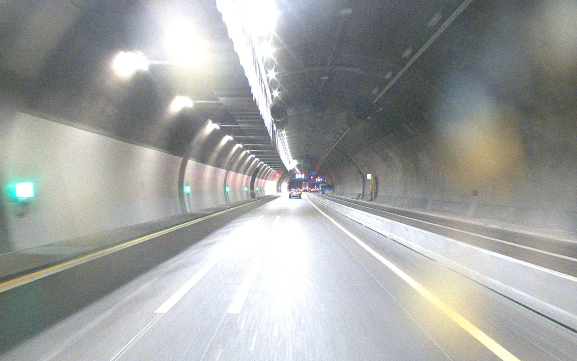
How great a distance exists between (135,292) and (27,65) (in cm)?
617

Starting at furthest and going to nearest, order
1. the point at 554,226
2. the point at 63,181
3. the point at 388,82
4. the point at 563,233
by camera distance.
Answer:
the point at 388,82 → the point at 554,226 → the point at 563,233 → the point at 63,181

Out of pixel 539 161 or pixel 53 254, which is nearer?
pixel 53 254

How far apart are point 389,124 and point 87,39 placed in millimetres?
32806

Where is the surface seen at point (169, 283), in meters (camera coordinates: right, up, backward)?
(-1.90, -1.58, -8.92)

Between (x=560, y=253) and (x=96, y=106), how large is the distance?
13.3 metres

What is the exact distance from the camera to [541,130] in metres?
22.1

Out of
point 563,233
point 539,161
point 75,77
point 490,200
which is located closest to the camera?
point 75,77

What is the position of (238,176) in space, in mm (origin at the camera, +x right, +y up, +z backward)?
(-5561, 405, -61621)

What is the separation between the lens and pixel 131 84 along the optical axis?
17669 millimetres

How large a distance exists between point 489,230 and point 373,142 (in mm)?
34502

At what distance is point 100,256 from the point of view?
489 inches

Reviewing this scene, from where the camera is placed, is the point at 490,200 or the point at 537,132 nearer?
the point at 537,132

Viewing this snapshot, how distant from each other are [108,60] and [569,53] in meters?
13.7

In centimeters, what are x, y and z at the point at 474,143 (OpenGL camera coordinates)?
(1017, 190, -3001)

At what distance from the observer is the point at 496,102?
79.0ft

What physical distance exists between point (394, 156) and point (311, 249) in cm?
3942

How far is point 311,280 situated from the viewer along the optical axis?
368 inches

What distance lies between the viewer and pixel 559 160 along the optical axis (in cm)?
2146

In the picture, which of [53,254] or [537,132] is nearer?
[53,254]

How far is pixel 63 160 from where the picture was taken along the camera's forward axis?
50.3 ft

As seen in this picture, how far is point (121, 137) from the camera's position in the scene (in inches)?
769

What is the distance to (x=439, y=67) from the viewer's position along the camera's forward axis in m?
25.5
